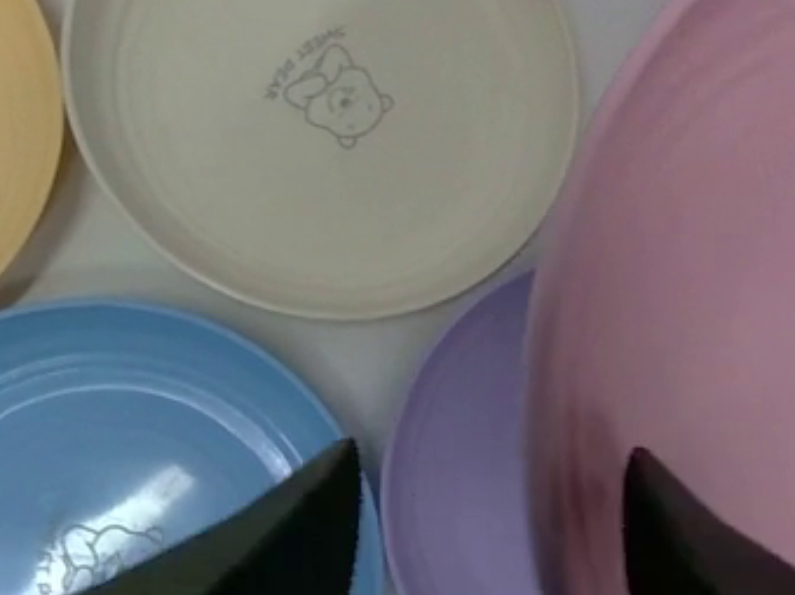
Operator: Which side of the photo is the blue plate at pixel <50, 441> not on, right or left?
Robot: right
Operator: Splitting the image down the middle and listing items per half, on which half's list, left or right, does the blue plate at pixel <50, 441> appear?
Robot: left
